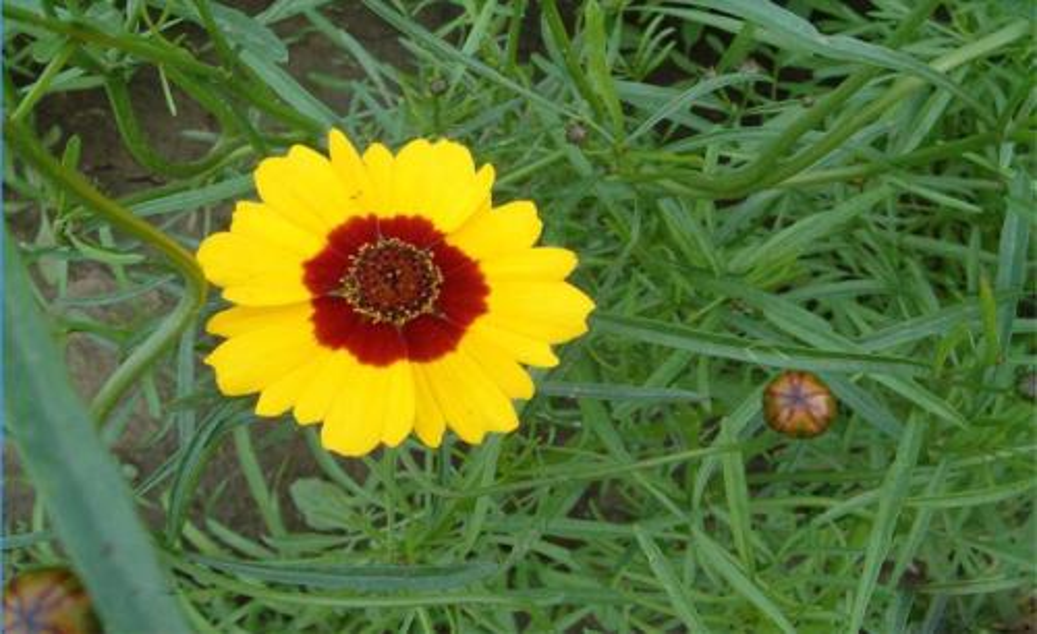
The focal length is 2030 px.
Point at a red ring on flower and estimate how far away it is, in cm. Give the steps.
Location: (386, 334)
Edge pixels: (303, 280), (486, 303)
Size in pixels = √((486 − 303)² + (303 − 280)²) = 184 px
Physical size ≈ 1.8 cm
Depth = focal length × physical size / size in pixels = 2030 × 1.8 / 184 = 19.9 cm
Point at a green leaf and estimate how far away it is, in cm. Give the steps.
Location: (751, 347)
Edge pixels: (594, 322), (917, 371)
Size in pixels = √((917 − 594)² + (371 − 322)²) = 327 px
Physical size ≈ 3.4 cm
Depth = focal length × physical size / size in pixels = 2030 × 3.4 / 327 = 21.1 cm
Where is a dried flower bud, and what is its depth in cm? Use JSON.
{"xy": [799, 405], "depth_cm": 21.6}
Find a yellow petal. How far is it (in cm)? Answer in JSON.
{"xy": [262, 357], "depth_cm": 19.3}
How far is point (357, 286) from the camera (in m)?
0.201
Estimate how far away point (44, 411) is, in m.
0.135
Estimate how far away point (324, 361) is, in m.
0.196
